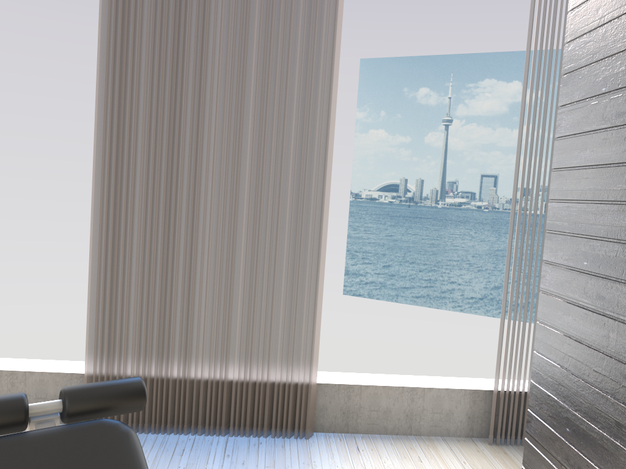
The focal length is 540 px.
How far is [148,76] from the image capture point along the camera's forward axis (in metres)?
2.53

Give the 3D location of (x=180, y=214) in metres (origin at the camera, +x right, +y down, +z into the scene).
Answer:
(-0.63, -0.10, 2.58)

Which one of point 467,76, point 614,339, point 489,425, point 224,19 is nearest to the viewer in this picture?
point 614,339

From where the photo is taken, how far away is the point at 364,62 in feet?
109

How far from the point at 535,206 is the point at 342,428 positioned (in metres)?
1.50

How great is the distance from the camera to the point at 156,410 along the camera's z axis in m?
2.65

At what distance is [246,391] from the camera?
2.68 metres

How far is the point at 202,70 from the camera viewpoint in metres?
2.56

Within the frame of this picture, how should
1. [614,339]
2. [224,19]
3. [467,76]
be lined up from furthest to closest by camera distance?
[467,76]
[224,19]
[614,339]

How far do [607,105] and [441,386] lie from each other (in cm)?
162

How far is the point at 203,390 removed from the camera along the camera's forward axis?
2.65 metres

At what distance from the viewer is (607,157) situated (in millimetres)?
1859

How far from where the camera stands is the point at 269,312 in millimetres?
2667

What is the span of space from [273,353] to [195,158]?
1.02 m

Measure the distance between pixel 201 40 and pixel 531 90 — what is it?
1611 millimetres

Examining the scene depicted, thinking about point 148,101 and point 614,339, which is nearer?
point 614,339

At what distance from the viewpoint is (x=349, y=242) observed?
112ft

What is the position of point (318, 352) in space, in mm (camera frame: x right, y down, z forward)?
(26, 591, 2723)

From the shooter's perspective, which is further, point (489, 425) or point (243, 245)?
point (489, 425)

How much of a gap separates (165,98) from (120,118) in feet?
0.76

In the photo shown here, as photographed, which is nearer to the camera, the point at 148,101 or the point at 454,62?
the point at 148,101

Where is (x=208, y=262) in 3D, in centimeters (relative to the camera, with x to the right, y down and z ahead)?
(-50, 14, 261)

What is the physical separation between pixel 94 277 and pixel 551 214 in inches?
81.5
